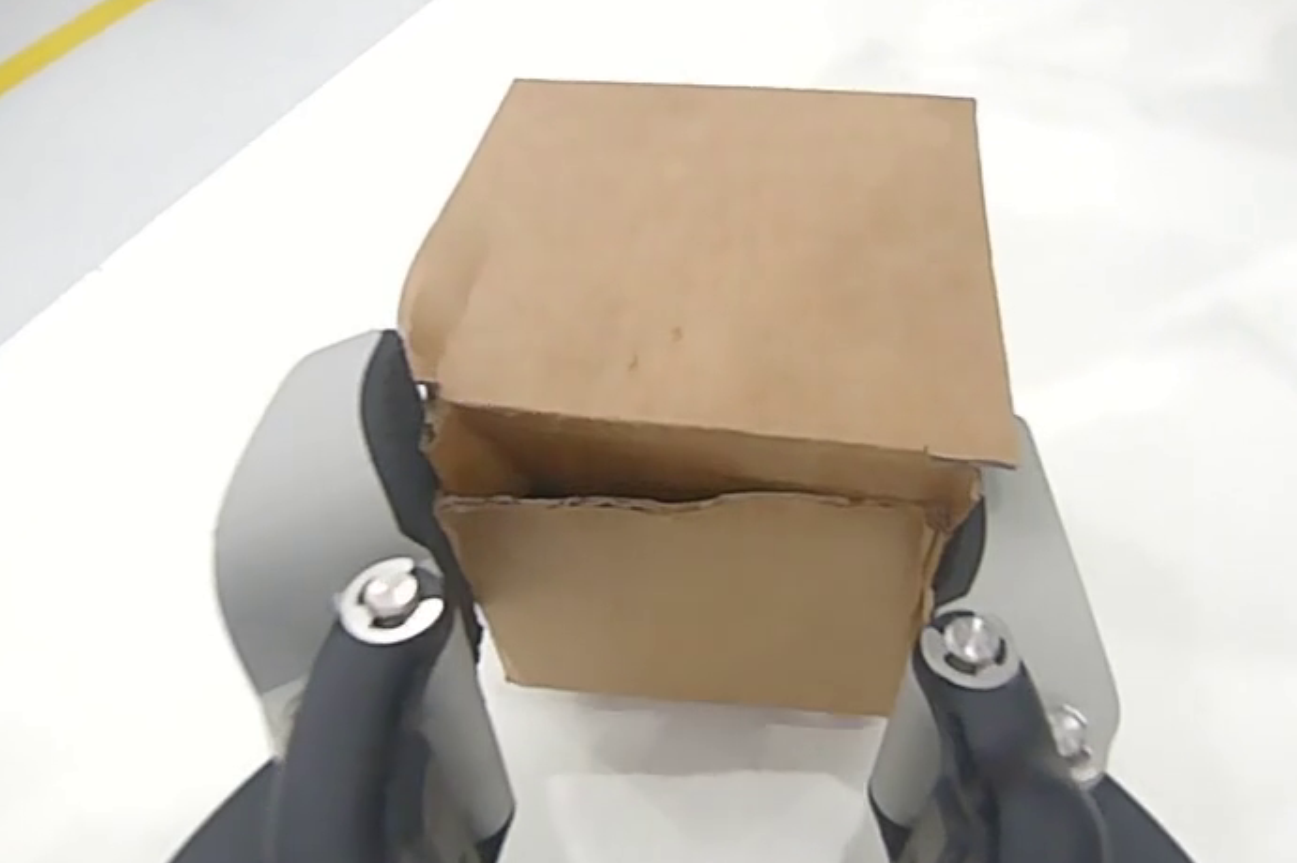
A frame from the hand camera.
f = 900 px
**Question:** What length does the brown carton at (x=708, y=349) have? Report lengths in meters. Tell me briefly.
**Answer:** Physically, the brown carton at (x=708, y=349) is about 0.104 meters in length.

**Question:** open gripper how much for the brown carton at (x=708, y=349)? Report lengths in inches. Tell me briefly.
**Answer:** The true width of the brown carton at (x=708, y=349) is 2.8 inches.

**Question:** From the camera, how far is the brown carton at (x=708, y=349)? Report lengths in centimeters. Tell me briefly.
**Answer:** The z-distance from the camera to the brown carton at (x=708, y=349) is 11.4 centimeters.

